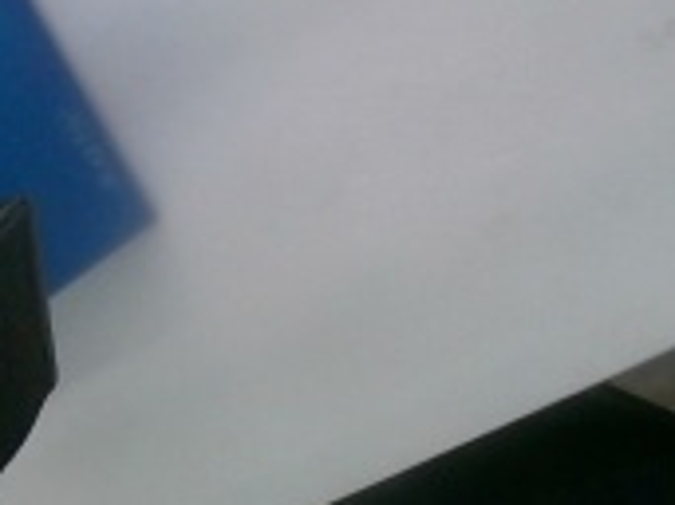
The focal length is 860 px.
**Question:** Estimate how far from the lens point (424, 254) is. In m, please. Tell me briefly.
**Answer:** The depth of point (424, 254) is 0.344 m.

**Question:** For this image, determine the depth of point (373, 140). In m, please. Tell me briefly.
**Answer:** The distance from the camera to point (373, 140) is 0.334 m.

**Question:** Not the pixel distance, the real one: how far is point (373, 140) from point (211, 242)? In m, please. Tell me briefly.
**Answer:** Measured in 3D, the distance from point (373, 140) to point (211, 242) is 0.077 m.

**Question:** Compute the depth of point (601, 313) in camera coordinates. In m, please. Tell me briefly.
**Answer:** The z-distance from the camera to point (601, 313) is 0.348 m.

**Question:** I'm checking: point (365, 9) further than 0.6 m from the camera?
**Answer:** No.

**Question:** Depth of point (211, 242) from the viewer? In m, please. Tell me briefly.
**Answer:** Relative to the camera, point (211, 242) sits at a depth of 0.346 m.

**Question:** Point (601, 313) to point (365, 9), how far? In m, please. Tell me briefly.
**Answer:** The actual distance between point (601, 313) and point (365, 9) is close to 0.154 m.

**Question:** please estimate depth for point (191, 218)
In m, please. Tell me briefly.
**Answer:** In camera coordinates, point (191, 218) has a depth of 0.344 m.

